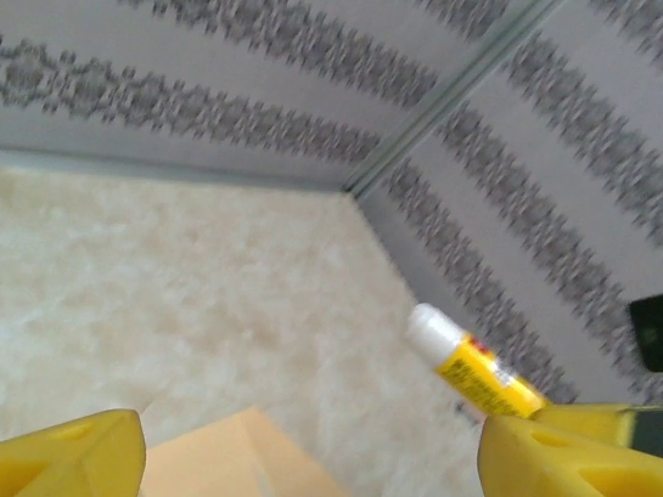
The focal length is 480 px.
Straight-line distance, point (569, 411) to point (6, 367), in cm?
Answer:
Around 36.1 cm.
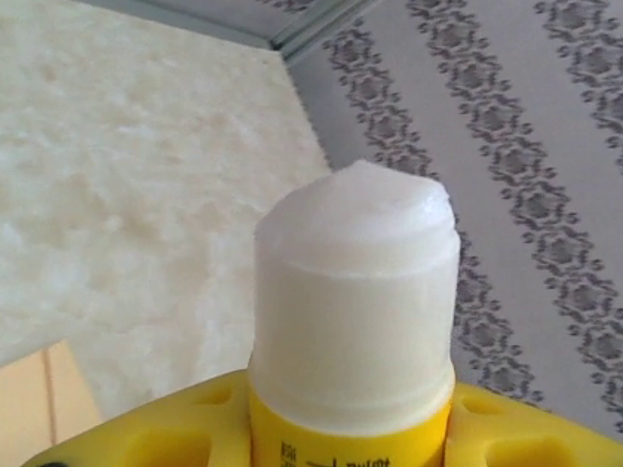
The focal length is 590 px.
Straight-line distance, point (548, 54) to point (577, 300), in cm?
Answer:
Around 29.2 cm.
